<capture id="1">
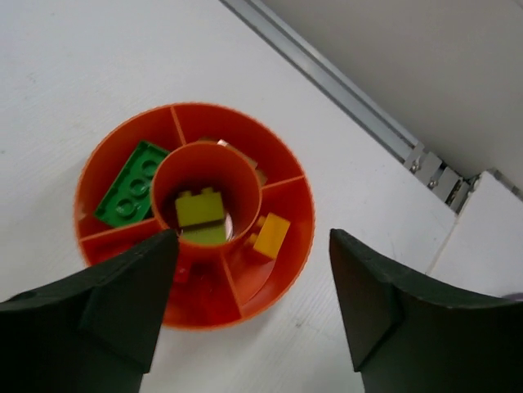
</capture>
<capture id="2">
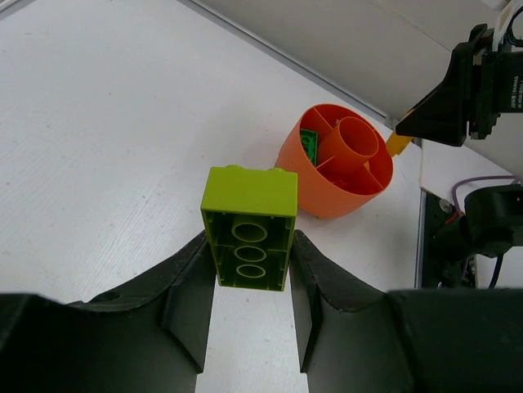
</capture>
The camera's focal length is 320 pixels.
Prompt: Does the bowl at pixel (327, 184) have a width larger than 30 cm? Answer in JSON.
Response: {"result": false}

